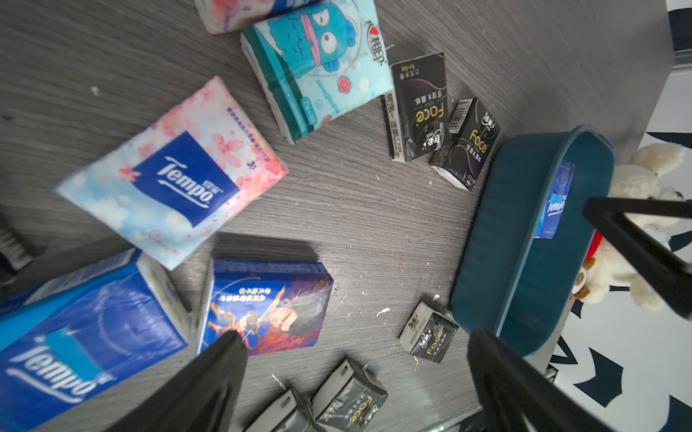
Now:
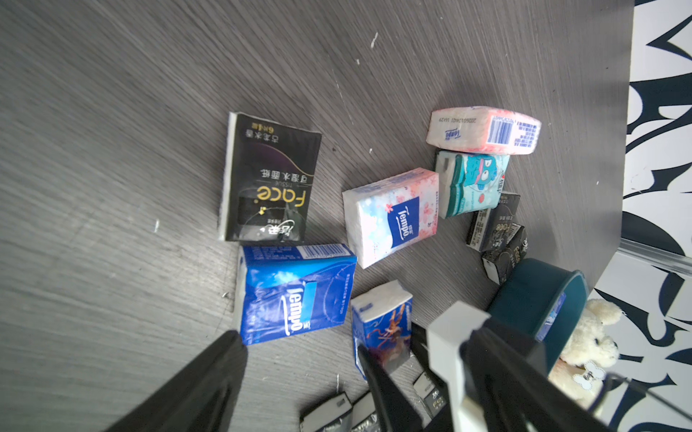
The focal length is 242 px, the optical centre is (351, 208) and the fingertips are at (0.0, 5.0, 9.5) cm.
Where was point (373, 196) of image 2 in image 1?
[86, 166]
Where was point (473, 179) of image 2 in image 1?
[307, 59]
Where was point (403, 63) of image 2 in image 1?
out of view
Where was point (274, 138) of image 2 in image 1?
out of view
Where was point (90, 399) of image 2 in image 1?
out of view
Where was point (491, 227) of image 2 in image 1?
[410, 121]
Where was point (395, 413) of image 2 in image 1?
out of view
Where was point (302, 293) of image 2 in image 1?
[50, 350]
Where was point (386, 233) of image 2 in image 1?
[159, 211]
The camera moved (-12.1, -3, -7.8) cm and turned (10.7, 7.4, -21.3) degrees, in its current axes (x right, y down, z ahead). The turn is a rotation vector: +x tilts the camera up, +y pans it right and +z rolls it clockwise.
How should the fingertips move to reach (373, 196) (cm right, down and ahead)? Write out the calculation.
Match in image 1: (86, 166)
Lens distortion: small
Without the rotation = (86, 166) rotated by (-10.7, -7.4, 21.3) degrees = (56, 99)
Parallax in x = 56 - 373 = -317 px
Pixels from centre = 56 - 351 = -295 px
Depth = (focal length * move right - pixels from centre * move ahead) / parallax = (242 * (-12.1) - (-295) * (-7.8)) / (-317) = (-2928.2 - 2301) / (-317) = -5229.2 / (-317) = 16.5 cm
Right of the camera = (x - centre x) * depth / focal length = (373 - 351) * 16.5 / 242 = 1.5 cm
Down from the camera = (y - centre y) * depth / focal length = (196 - 208) * 16.5 / 242 = -0.8 cm
From the fingertips = (right, down, depth) - fingertips = (1.5, -0.8, 16.5) - (0.0, 5.0, 9.5) = (1.5, -5.8, 7.0) cm
If I closed now, would that point be between the fingertips? no
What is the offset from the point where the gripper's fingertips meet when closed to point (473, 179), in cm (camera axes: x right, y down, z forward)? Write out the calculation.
Match in image 1: (307, 59)
Lens distortion: small
Without the rotation = (307, 59) rotated by (-10.7, -7.4, 21.3) degrees = (326, 102)
Parallax in x = 326 - 473 = -147 px
Pixels from centre = 326 - 351 = -25 px
Depth = (focal length * move right - pixels from centre * move ahead) / parallax = (242 * (-12.1) - (-25) * (-7.8)) / (-147) = (-2928.2 - 195) / (-147) = -3123.2 / (-147) = 21.2 cm
Right of the camera = (x - centre x) * depth / focal length = (473 - 351) * 21.2 / 242 = 10.7 cm
Down from the camera = (y - centre y) * depth / focal length = (179 - 208) * 21.2 / 242 = -2.5 cm
From the fingertips = (right, down, depth) - fingertips = (10.7, -2.5, 21.2) - (0.0, 5.0, 9.5) = (10.7, -7.5, 11.7) cm
If I closed now, would that point be between the fingertips? no
